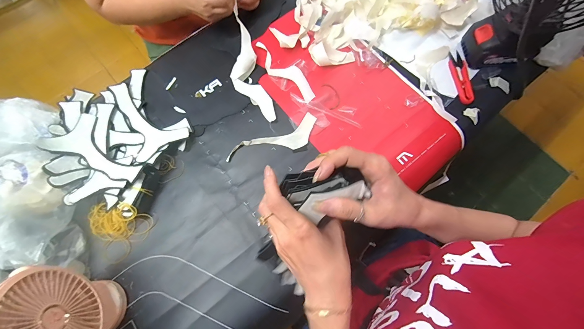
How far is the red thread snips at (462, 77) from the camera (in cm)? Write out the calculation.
Edges: (453, 50), (471, 103)
True size: about 10.8 cm
Size in pixels = sqrt((471 - 453)^2 + (103 - 50)^2) = 56 px
Focal length: about 250 px
Depth = focal length * true size / size in pixels = 250 * 10.8 / 56 = 48.2 cm
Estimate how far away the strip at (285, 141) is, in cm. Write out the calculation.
Edges: (226, 161), (315, 122)
True size: about 17.7 cm
Size in pixels = sqrt((315 - 226)^2 + (161 - 122)^2) = 97 px
Depth = focal length * true size / size in pixels = 250 * 17.7 / 97 = 45.6 cm
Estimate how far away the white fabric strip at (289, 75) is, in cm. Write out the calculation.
Edges: (255, 45), (310, 86)
True size: about 13.4 cm
Size in pixels = sqrt((310 - 255)^2 + (86 - 45)^2) = 69 px
Depth = focal length * true size / size in pixels = 250 * 13.4 / 69 = 48.6 cm
